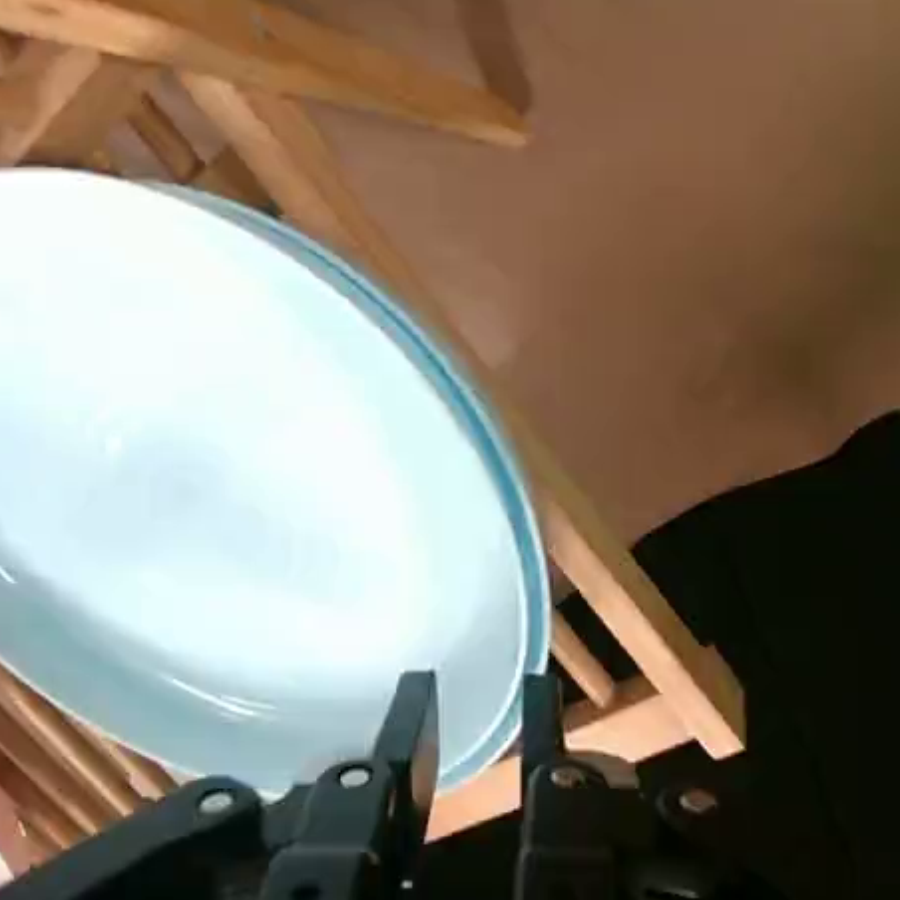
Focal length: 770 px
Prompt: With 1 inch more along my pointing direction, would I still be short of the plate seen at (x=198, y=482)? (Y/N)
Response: Y

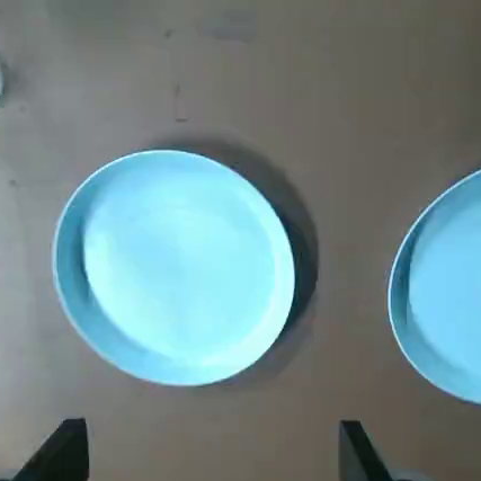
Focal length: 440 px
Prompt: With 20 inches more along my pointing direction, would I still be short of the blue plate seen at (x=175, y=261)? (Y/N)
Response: N

